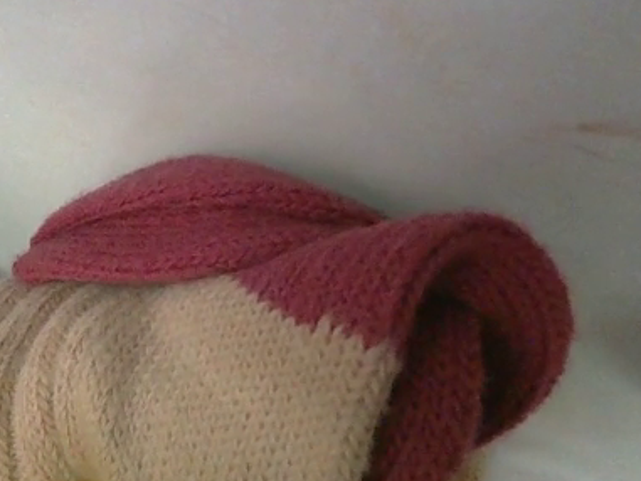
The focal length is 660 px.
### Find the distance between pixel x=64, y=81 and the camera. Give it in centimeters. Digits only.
9.7

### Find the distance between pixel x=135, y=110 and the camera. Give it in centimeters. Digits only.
9.5

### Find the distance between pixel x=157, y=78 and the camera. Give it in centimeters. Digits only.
9.2

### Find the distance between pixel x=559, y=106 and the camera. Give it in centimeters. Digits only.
7.6

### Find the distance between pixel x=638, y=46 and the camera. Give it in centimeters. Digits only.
7.1

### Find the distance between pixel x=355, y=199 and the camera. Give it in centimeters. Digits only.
8.9

